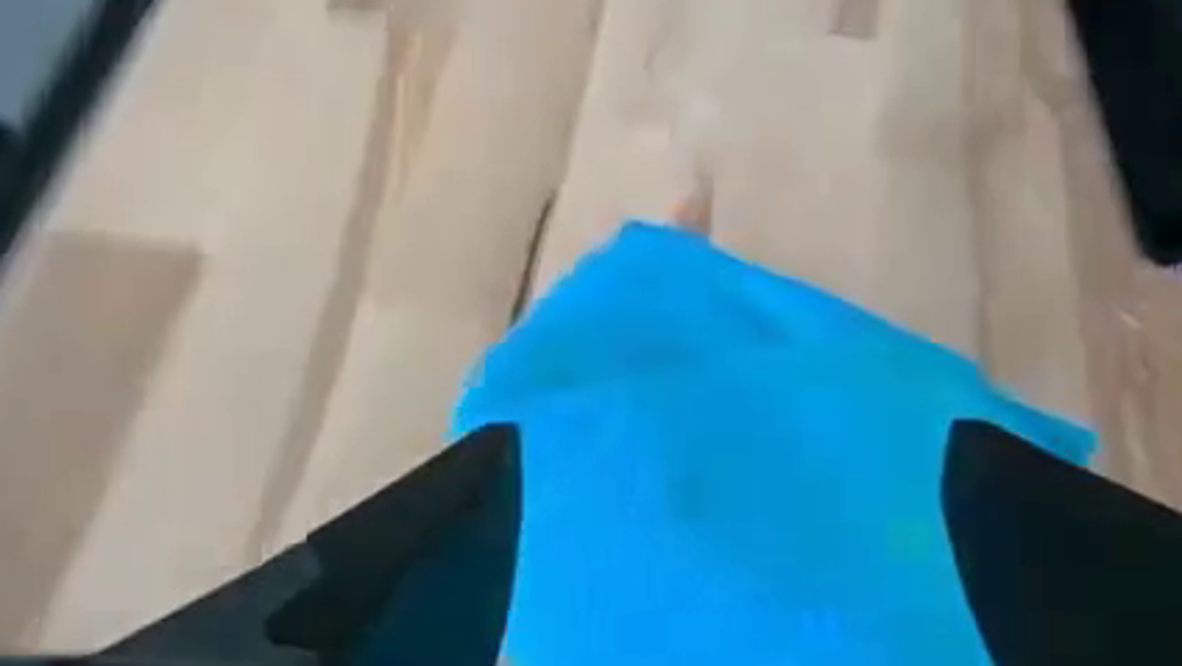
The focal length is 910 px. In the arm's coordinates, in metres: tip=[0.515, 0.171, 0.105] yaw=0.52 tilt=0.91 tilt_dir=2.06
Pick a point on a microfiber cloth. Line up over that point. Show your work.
Microfiber cloth: pixel (748, 647)
Where the gripper would land: (694, 643)
Gap right in the image ≈ 0.012 m
Gap up in the image ≈ -0.001 m
Image right, in the arm's axes = (cos(yaw), sin(yaw)) = (cos(0.52), sin(0.52)) = (0.868, 0.497)
Image up, in the arm's axes = (-sin(yaw), cos(yaw)) = (-0.497, 0.868)
Move = gap right * image right + gap up * image up = 0.012 * (0.868, 0.497) + (-0.001) * (-0.497, 0.868) = (0.011, 0.005) m
Goal = tip + move = (0.515, 0.171) + (0.011, 0.005) = (0.526, 0.176) m
Distance to move = sqrt(0.011^2 + 0.005^2) = 0.012 m
Lined up already (within 0.02 m)? 0.012 < 0.02, so yes
